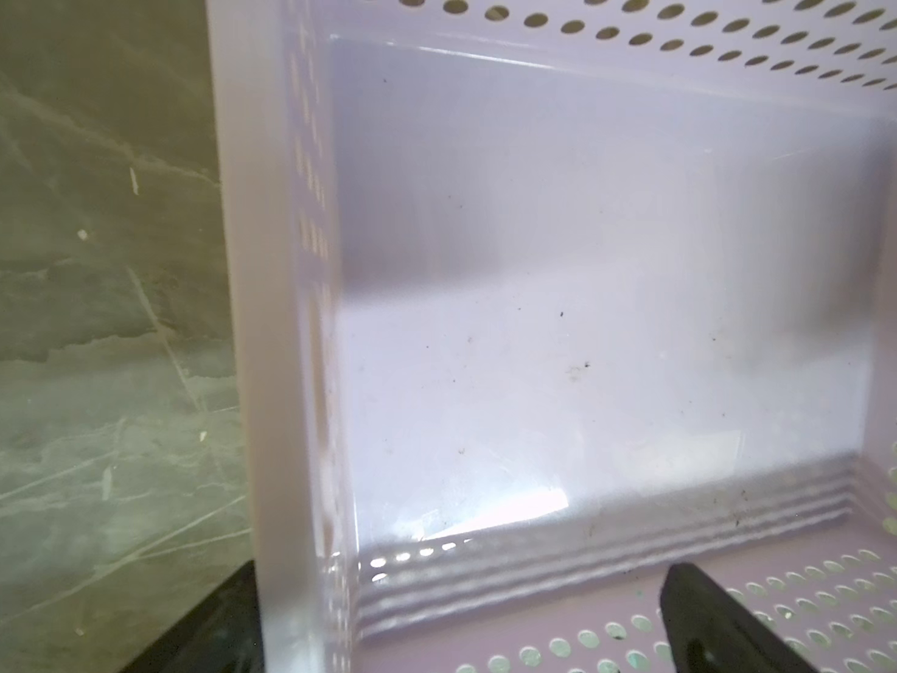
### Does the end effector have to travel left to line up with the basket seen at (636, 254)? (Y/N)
N

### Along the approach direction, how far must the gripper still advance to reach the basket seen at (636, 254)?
5.0in

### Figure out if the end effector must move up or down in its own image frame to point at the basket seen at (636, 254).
up

